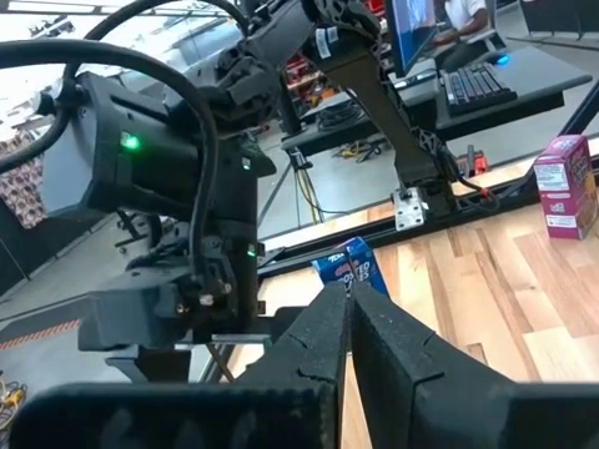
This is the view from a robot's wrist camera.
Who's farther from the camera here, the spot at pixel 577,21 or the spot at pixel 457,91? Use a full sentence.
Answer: Between the spot at pixel 457,91 and the spot at pixel 577,21, the one that lies farther from the camera is the spot at pixel 577,21.
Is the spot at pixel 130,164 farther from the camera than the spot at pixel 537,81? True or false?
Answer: False
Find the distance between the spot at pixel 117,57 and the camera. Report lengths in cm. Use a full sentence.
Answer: In this image, the depth of the spot at pixel 117,57 is roughly 18cm.
